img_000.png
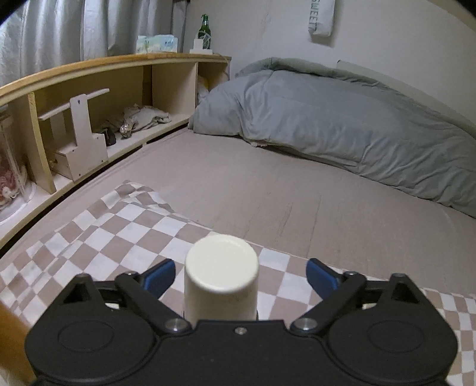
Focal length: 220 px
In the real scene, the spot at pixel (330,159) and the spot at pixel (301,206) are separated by 0.309 meters, point to point.
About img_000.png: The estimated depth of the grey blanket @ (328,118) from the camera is 0.704 meters.
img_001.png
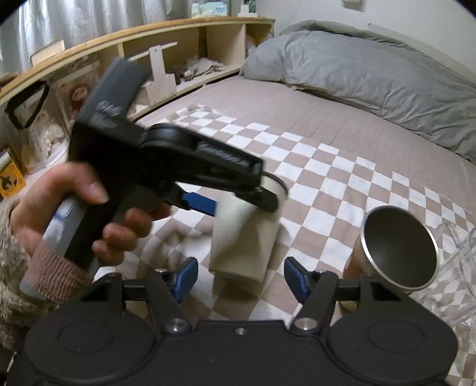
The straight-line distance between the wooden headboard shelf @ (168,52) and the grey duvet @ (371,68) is 0.920 meters.
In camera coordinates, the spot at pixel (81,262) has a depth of 0.124 meters.
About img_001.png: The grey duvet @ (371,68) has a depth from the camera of 0.683 meters.
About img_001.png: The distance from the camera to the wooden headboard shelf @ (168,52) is 0.823 meters.
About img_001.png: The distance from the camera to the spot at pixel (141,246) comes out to 0.269 meters.
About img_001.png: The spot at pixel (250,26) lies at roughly 1.004 meters from the camera.
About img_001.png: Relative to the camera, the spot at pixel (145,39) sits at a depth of 0.628 meters.
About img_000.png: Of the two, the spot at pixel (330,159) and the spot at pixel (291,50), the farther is the spot at pixel (291,50).
